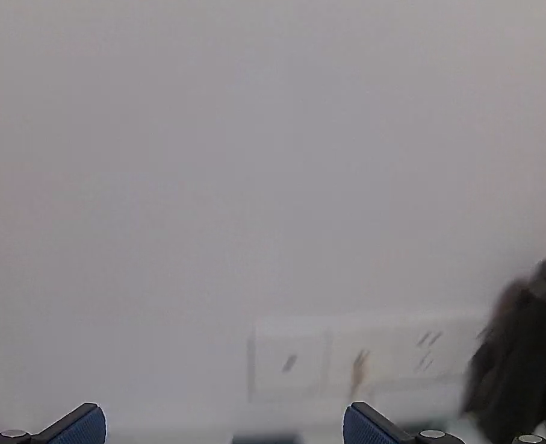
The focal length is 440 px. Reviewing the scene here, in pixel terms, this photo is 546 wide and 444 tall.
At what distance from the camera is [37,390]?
479mm

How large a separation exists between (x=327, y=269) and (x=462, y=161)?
0.188m

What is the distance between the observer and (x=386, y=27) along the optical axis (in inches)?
15.66

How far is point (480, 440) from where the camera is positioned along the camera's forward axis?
506 millimetres

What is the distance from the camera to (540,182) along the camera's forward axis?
46.9cm

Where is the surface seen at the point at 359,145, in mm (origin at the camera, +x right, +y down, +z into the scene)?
(84, -76, 434)

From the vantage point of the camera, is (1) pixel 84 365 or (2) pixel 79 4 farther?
(1) pixel 84 365

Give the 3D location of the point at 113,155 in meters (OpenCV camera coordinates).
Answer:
(-0.149, -0.067, 0.408)

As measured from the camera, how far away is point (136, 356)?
0.479 m

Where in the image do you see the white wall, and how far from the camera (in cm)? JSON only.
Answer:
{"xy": [185, 124], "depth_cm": 40.8}

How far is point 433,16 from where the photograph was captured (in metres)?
0.398

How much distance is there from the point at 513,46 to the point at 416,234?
24.1 cm

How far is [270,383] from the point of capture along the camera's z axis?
509mm

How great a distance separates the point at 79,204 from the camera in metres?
0.418

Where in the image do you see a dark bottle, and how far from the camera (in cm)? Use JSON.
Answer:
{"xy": [528, 353], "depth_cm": 44.8}

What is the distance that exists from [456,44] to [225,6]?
0.227m

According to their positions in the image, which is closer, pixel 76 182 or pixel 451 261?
pixel 76 182

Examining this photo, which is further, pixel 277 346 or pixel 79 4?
pixel 277 346

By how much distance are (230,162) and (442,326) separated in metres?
0.314
